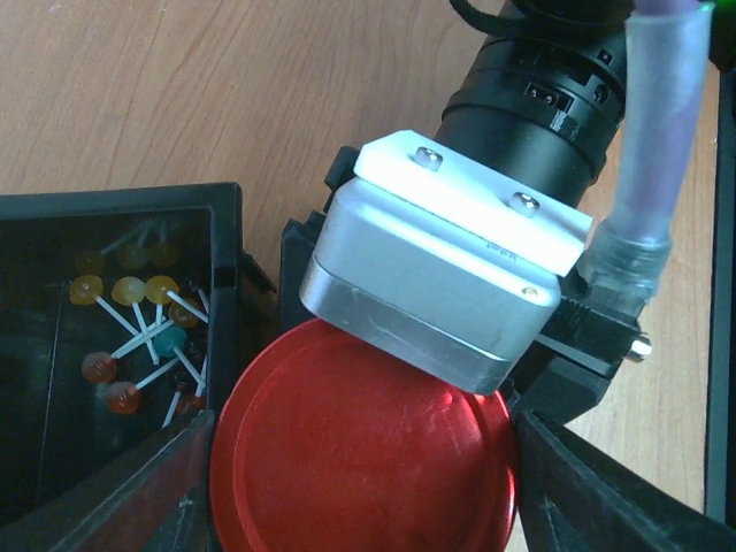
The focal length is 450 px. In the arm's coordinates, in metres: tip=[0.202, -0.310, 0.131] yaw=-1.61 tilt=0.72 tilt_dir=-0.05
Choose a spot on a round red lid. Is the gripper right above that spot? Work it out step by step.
Round red lid: at (346, 449)
Going straight down, the gripper lands at: (367, 440)
Error right in the picture: about -0.004 m
Error up in the picture: about -0.001 m
Picture right, in the arm's axes = (cos(yaw), sin(yaw)) = (cos(-1.61), sin(-1.61)) = (-0.039, -0.999)
Picture up, in the arm's axes = (-sin(yaw), cos(yaw)) = (0.999, -0.039)
Move = error right * picture right + error up * picture up = -0.004 * (-0.039, -0.999) + (-0.001) * (0.999, -0.039) = (-0.001, 0.004) m
Target = tip + move = (0.202, -0.310) + (-0.001, 0.004) = (0.201, -0.306) m
Length of the move = sqrt((-0.001)^2 + 0.004^2) = 0.004 m
Lined up (within 0.02 m)? 0.004 < 0.02, so yes
